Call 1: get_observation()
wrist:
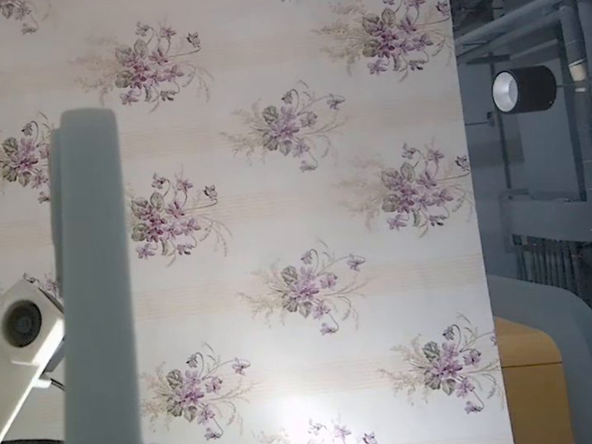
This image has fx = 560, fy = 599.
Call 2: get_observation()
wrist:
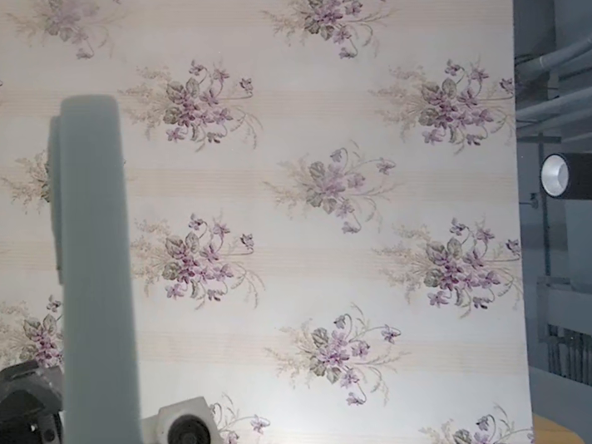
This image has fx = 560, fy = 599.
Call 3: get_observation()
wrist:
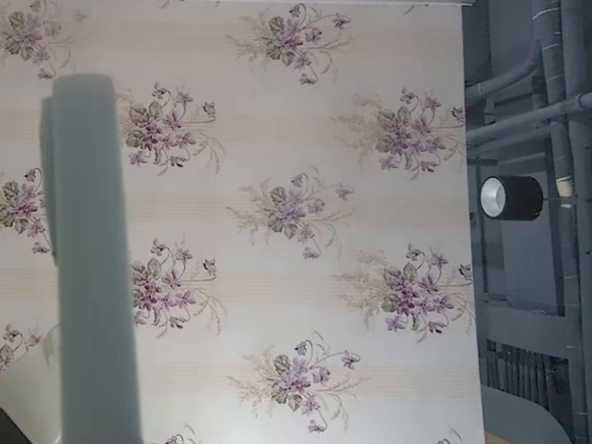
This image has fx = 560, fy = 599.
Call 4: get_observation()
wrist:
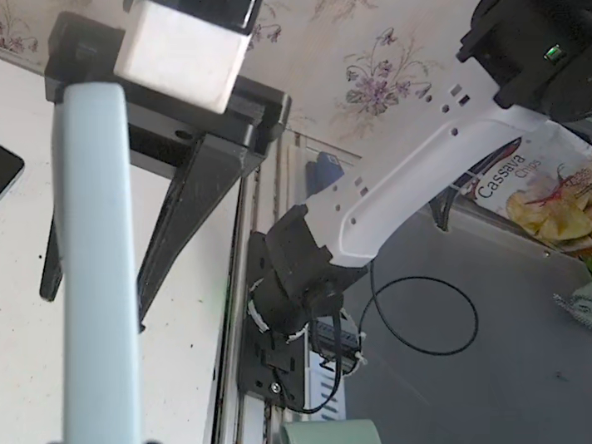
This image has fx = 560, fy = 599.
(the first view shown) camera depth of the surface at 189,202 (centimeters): 81.3
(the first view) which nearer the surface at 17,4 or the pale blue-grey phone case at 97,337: pale blue-grey phone case at 97,337
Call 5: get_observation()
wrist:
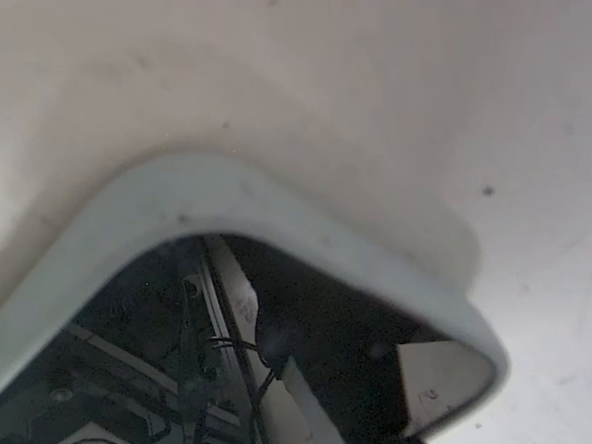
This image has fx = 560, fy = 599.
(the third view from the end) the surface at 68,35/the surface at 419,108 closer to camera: surface at 68,35
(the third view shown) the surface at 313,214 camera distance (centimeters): 85.9
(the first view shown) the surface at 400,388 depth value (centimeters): 90.6
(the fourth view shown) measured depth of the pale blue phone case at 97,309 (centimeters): 7.8
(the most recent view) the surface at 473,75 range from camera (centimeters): 7.2
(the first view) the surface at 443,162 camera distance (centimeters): 91.4
